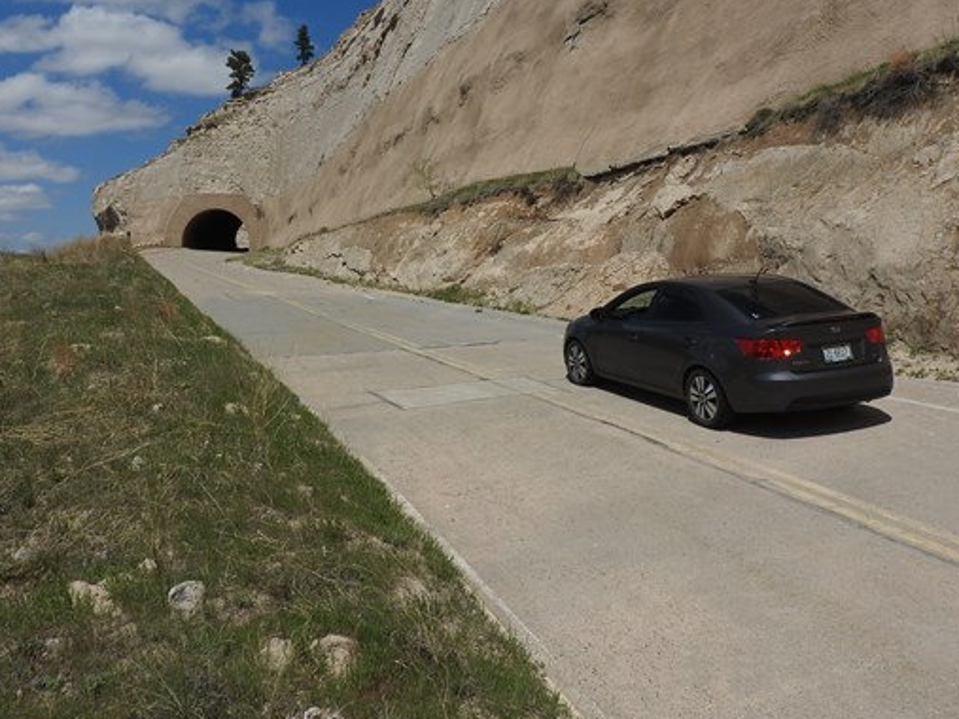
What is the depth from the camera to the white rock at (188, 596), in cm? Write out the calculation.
Opposite edges: (167, 596), (204, 596)
Physical span across the line of sight ~ 19.4 cm
Apparent span = 204 - 167 = 37 px
Focal length ~ 760 px
Depth = focal length * physical span / apparent span = 760 * 19.4 / 37 = 398.5 cm
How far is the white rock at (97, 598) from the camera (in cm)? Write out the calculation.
Opposite edges: (68, 584), (120, 610)
Physical span across the line of sight ~ 29.9 cm
Apparent span = sqrt((120 - 68)**2 + (610 - 584)**2) = 58 px
Depth = focal length * physical span / apparent span = 760 * 29.9 / 58 = 391.8 cm
